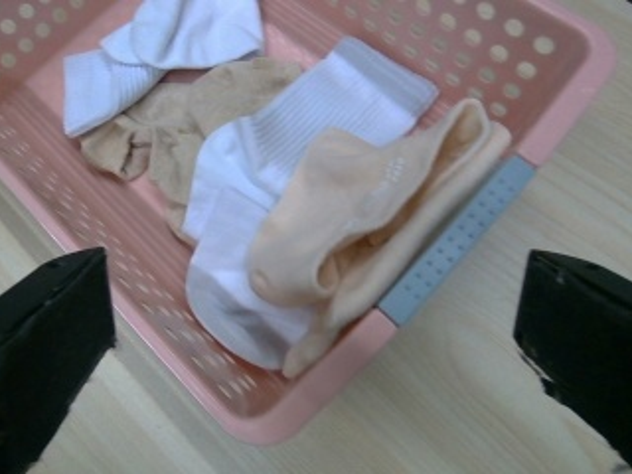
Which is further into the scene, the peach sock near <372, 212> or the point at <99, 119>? The point at <99, 119>.
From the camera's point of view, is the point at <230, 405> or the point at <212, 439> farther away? The point at <212, 439>.
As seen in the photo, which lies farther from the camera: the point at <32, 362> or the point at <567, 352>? The point at <567, 352>.
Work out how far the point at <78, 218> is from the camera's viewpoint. Approx. 19.7 cm.
